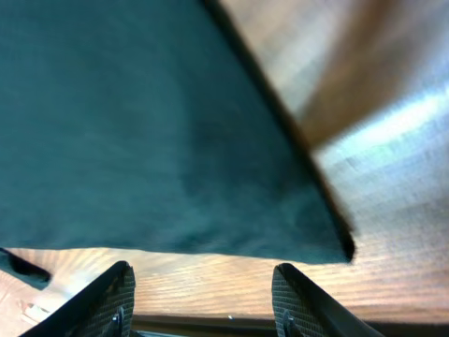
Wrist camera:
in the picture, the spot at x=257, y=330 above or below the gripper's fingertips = Below.
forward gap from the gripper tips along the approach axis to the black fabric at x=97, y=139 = 3.9 cm.
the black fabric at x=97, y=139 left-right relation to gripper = Left.
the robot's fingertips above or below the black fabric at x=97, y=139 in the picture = Below.
